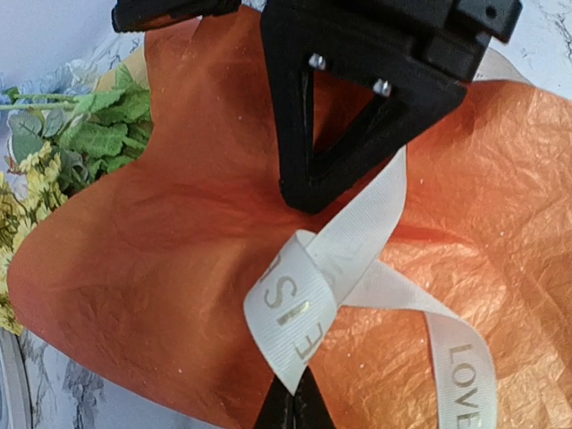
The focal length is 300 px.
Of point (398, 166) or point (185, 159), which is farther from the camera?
point (185, 159)

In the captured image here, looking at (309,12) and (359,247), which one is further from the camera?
(359,247)

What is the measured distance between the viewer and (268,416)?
0.206 ft

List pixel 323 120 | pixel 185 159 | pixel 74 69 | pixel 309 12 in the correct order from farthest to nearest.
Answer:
pixel 74 69 > pixel 185 159 > pixel 323 120 > pixel 309 12

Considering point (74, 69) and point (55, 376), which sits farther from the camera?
point (74, 69)

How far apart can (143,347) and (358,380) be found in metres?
0.09

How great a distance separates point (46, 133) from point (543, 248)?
29.0cm

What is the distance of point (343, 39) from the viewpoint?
75 millimetres

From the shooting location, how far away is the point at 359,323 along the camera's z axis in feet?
0.35

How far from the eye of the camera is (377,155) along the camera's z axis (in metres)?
0.10

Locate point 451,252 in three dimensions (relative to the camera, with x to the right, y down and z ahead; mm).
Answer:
(67, 13, 114)

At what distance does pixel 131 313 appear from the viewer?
0.12m

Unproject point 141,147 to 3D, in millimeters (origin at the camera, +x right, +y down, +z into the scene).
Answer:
(-97, -48, 176)

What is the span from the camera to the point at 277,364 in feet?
0.23

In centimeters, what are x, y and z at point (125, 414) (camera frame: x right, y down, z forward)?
(-10.0, 11.6, 13.7)

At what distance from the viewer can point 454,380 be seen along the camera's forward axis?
91mm

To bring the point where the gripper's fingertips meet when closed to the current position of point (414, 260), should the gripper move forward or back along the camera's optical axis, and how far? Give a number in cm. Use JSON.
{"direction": "forward", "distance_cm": 2.2}

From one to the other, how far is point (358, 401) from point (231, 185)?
0.363 ft

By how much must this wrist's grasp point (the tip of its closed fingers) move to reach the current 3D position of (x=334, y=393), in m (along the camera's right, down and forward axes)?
(0.015, 0.012, 0.007)

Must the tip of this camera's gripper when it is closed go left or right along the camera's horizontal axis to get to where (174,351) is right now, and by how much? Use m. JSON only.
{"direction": "left", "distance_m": 0.051}

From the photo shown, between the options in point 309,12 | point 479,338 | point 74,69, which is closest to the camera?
point 309,12

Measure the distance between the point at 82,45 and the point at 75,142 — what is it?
244mm

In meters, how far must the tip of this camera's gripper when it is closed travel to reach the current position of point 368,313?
0.04

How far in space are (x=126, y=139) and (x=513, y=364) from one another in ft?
0.79

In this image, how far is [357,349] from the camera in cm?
10.5

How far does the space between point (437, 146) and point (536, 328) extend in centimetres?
8.9

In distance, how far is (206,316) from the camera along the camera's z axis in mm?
116
